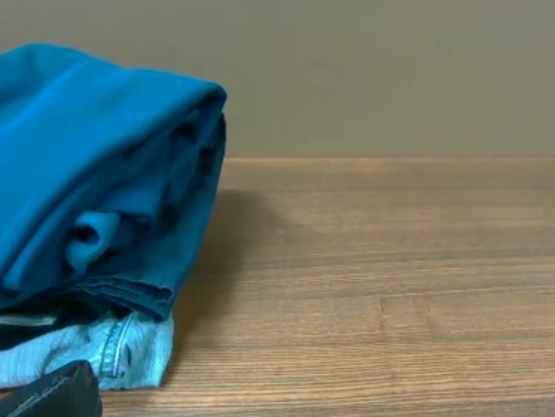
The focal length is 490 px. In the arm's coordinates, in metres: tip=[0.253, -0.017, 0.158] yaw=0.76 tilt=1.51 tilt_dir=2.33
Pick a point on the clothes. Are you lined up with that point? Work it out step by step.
Clothes: pixel (24, 154)
Where the gripper would land if it went straight down: below the image
Error right in the image ~ -0.198 m
Error up in the image ~ 0.217 m
Image right, in the arm's axes = (cos(yaw), sin(yaw)) = (cos(0.76), sin(0.76)) = (0.725, 0.689)
Image up, in the arm's axes = (-sin(yaw), cos(yaw)) = (-0.689, 0.725)
Move = error right * image right + error up * image up = -0.198 * (0.725, 0.689) + 0.217 * (-0.689, 0.725) = (-0.293, 0.021) m
Target = tip + move = (0.253, -0.017) + (-0.293, 0.021) = (-0.040, 0.004) m
Distance to move = sqrt((-0.293)**2 + 0.021**2) = 0.294 m
Lined up (within 0.02 m)? 0.294 >= 0.02, so no
